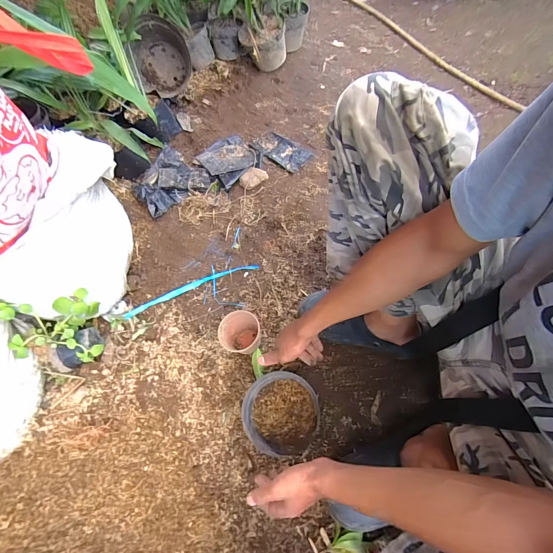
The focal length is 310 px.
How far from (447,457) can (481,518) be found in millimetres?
211

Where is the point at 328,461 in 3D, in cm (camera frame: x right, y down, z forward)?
(7.6, 27.0, 45.7)

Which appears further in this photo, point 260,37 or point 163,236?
point 260,37

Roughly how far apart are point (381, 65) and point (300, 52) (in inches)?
13.30

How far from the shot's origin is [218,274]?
2.872ft

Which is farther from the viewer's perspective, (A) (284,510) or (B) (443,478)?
(A) (284,510)

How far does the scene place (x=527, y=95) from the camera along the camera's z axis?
1.077m

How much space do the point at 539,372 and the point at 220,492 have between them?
23.75 inches

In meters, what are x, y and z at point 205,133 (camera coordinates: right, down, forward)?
(-0.254, -0.515, 1.124)

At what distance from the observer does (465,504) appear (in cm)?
30.9

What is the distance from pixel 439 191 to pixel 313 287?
45.1cm

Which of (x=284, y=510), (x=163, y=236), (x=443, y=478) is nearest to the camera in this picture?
(x=443, y=478)

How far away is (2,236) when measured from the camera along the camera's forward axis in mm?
552

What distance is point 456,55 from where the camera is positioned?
1.232 metres

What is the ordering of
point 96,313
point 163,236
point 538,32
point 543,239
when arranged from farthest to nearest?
1. point 538,32
2. point 163,236
3. point 96,313
4. point 543,239

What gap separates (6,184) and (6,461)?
1.976 ft

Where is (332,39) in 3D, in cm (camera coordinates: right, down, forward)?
(24.6, -103.8, 136.8)

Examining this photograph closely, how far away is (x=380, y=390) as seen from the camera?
660 mm

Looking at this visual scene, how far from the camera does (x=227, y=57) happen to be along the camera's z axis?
4.156 ft

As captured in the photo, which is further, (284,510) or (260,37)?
(260,37)

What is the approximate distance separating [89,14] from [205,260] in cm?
122.3

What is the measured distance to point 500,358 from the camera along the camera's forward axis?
1.246 ft

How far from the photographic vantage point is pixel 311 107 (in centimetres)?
114.3
